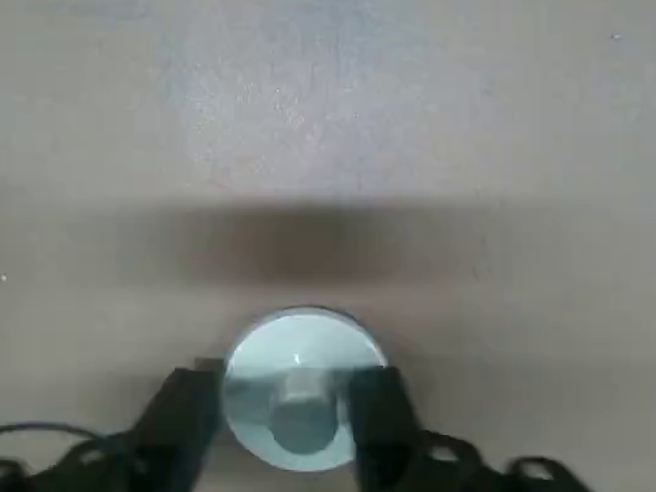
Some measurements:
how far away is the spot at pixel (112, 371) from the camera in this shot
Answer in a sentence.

In this image, the depth of the spot at pixel (112, 371) is roughly 17.6cm.

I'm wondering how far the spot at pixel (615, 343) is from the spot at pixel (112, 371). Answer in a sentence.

The direct distance between the spot at pixel (112, 371) and the spot at pixel (615, 343) works out to 18.6cm.

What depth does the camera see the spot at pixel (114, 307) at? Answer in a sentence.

The distance between the lens and the spot at pixel (114, 307) is 17.3cm.

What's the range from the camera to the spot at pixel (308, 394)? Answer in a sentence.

From where the picture was taken, the spot at pixel (308, 394) is about 15.1cm away.

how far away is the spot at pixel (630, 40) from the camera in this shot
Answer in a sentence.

The photo places the spot at pixel (630, 40) at a depth of 16.3cm.

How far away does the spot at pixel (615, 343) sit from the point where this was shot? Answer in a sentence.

Measured from the camera, the spot at pixel (615, 343) is 17.8cm away.

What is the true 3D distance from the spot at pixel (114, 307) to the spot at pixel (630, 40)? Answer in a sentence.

The spot at pixel (114, 307) and the spot at pixel (630, 40) sit about 20.3cm from each other.

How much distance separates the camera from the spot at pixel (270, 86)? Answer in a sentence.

The estimated depth of the spot at pixel (270, 86) from the camera is 16.3cm.

